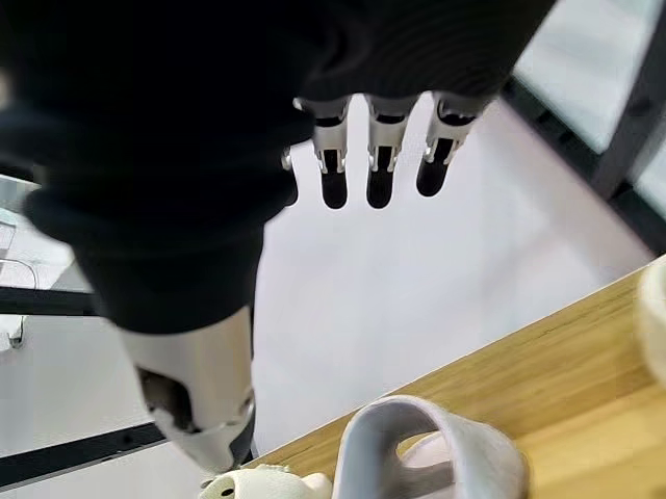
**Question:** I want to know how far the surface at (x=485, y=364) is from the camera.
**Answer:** Around 299 mm

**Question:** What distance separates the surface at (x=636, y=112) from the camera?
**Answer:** Around 196 mm

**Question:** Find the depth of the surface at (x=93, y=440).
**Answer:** Around 352 mm

